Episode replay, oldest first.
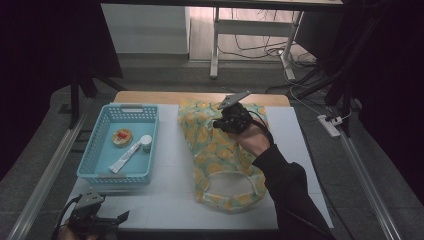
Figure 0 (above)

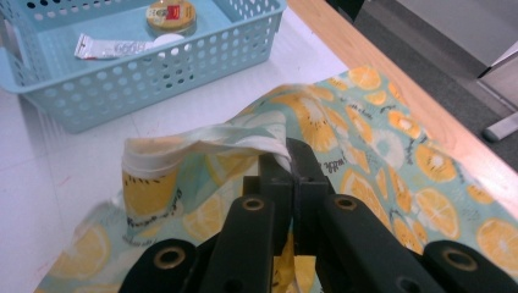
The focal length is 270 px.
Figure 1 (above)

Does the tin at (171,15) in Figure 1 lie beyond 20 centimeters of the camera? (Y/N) Y
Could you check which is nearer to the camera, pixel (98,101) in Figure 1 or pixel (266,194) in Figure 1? pixel (266,194) in Figure 1
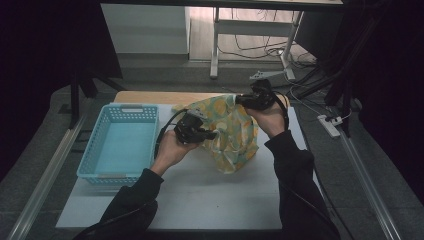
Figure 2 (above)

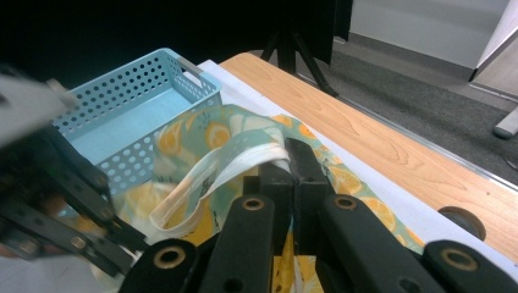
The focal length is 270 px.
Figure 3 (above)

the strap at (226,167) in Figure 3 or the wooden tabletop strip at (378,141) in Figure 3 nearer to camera the strap
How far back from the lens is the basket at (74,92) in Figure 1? 24.8 centimeters
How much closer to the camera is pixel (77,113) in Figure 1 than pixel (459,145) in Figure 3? 84.7 centimeters
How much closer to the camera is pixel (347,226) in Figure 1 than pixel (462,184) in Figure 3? 28.3 centimeters
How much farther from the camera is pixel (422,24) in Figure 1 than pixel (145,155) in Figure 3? 110.1 centimeters
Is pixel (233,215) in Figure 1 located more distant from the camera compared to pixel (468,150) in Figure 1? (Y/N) N
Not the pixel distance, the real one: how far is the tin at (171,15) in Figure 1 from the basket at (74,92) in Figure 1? 18.8 centimeters
